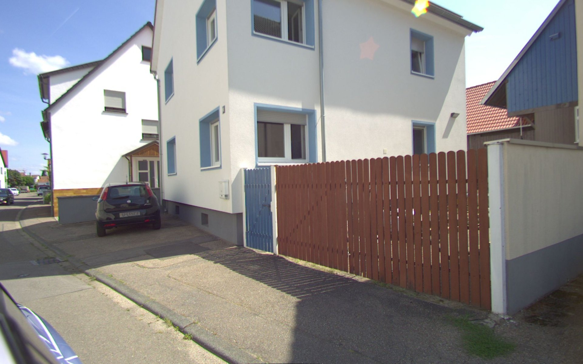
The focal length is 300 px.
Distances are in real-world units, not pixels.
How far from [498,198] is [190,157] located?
803 centimetres

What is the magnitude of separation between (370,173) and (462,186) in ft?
3.69

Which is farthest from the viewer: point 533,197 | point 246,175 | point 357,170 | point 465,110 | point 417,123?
point 465,110

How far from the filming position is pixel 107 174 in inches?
628

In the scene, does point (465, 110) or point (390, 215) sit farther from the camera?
point (465, 110)

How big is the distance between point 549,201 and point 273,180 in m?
3.94

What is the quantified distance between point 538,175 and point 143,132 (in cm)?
1793

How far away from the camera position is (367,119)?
8.51m

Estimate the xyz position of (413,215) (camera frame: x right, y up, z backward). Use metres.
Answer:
(1.53, -0.40, -3.65)

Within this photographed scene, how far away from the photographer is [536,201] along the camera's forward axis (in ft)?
10.5

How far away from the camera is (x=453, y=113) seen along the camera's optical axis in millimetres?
10671

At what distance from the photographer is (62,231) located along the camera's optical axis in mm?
9427

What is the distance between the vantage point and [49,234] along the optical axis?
9319 millimetres

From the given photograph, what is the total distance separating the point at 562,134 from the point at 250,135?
44.1 feet

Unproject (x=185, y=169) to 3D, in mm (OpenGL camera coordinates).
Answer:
(-3312, 357, -9849)

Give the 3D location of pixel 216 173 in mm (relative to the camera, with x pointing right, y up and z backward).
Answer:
(-1670, 168, -7171)

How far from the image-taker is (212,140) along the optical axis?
8451mm

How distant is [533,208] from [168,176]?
11.7m

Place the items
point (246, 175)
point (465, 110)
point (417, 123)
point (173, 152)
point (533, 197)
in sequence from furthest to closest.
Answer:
point (173, 152), point (465, 110), point (417, 123), point (246, 175), point (533, 197)

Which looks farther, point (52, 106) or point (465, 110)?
point (52, 106)

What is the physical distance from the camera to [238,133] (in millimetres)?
6497

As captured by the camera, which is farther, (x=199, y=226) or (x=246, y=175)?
(x=199, y=226)

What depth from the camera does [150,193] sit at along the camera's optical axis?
914 centimetres
